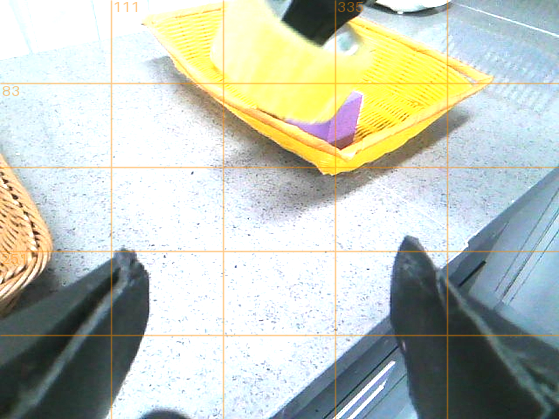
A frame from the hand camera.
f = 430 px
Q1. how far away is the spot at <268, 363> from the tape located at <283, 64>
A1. Roughly 8.1 inches

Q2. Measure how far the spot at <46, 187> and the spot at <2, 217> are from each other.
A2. Roughly 3.8 inches

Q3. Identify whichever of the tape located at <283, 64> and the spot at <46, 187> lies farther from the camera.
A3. The spot at <46, 187>

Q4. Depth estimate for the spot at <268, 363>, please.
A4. Roughly 12.0 inches

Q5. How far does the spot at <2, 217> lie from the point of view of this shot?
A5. Roughly 13.2 inches

